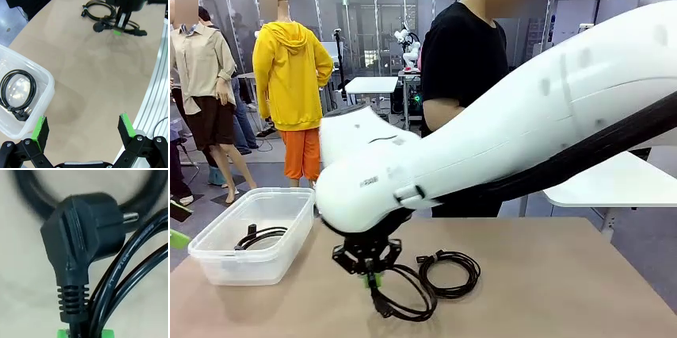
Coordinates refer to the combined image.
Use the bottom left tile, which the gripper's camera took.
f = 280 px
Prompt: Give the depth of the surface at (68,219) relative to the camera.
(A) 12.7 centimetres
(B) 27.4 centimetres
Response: (A) 12.7 centimetres

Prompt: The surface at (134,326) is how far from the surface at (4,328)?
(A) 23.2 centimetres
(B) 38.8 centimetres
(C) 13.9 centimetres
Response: (C) 13.9 centimetres

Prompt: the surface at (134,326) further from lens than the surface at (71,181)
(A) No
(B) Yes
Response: (B) Yes

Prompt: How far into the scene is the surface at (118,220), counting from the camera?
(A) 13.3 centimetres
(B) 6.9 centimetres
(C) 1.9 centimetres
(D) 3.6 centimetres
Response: (A) 13.3 centimetres

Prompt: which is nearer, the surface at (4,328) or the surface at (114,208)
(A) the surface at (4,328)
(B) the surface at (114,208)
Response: (B) the surface at (114,208)

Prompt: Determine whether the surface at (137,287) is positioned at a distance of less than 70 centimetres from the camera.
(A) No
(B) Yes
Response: (B) Yes

